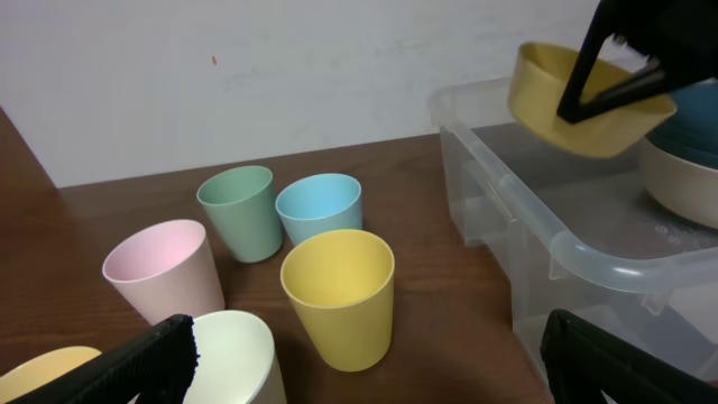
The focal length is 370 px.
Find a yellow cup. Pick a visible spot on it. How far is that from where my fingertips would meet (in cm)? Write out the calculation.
Where the fingertips would meet: at (358, 332), depth ≈ 9.5 cm
Yellow cup: at (338, 268), depth ≈ 28.5 cm
Forward = object depth - fingertip depth = 28.5 - 9.5 = 19.0 cm
Right of the fingertips ≈ -1.7 cm
Down from the fingertips ≈ 1.8 cm
Straight-line distance = √(forward² + right² + down²) = √(19.0² + (-1.7)² + 1.8²) = 19.2 cm
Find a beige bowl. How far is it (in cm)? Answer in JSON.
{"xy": [681, 183], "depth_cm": 30.4}
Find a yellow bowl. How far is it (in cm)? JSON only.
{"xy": [56, 363], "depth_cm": 21.2}
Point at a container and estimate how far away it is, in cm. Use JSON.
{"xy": [607, 258], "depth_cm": 14.7}
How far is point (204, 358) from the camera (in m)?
0.228
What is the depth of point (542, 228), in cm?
16.9
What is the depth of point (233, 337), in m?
0.222
